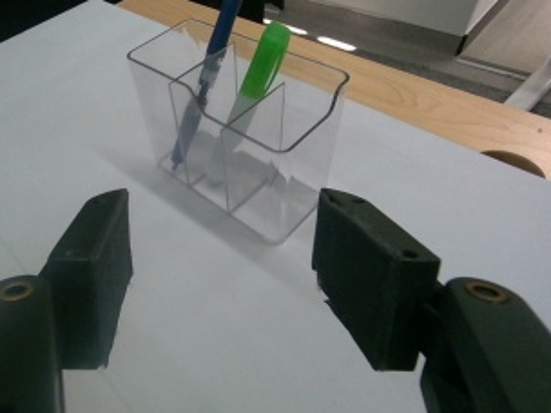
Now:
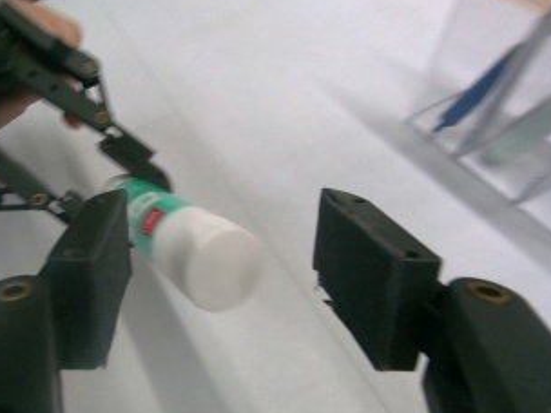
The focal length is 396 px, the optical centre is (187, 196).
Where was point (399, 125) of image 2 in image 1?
[153, 169]
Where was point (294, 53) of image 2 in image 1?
[74, 125]
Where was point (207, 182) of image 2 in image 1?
out of view
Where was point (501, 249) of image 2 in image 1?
[220, 251]
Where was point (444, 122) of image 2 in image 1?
[173, 161]
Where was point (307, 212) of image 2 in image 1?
hidden
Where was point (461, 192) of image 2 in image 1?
[194, 213]
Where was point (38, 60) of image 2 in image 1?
out of view
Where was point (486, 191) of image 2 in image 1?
[213, 207]
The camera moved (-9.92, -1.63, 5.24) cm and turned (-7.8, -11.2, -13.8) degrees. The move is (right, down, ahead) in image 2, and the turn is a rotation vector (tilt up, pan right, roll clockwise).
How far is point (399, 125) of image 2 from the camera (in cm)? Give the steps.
Match in image 1: (153, 169)
Lens distortion: small
Without the rotation = (153, 169) rotated by (7.8, 11.2, 13.8) degrees = (244, 116)
Disparity in x = 244 - 399 = -155 px
Pixels from centre = 244 - 187 = 57 px
Depth = (focal length * move right - pixels from centre * move ahead) / disparity = (396 * (-9.92) - 57 * 5.24) / (-155) = (-3928.32 - 298.68) / (-155) = -4227 / (-155) = 27.3 cm
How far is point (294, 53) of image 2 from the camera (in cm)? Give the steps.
Match in image 1: (74, 125)
Lens distortion: small
Without the rotation = (74, 125) rotated by (7.8, 11.2, 13.8) degrees = (178, 55)
Disparity in x = 178 - 294 = -116 px
Pixels from centre = 178 - 187 = -9 px
Depth = (focal length * move right - pixels from centre * move ahead) / disparity = (396 * (-9.92) - (-9) * 5.24) / (-116) = (-3928.32 - (-47.16)) / (-116) = -3881.16 / (-116) = 33.5 cm
